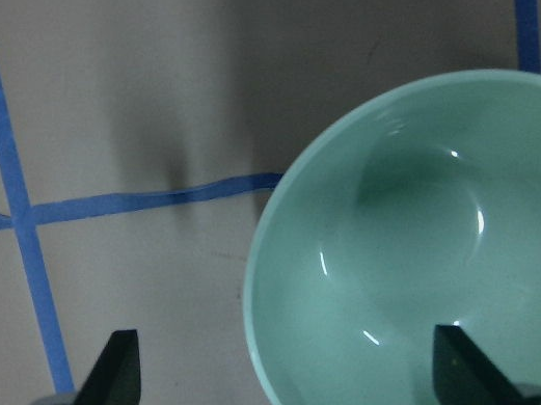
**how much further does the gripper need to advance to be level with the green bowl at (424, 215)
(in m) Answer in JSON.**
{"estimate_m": 0.061}

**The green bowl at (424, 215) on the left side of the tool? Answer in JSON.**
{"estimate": false}

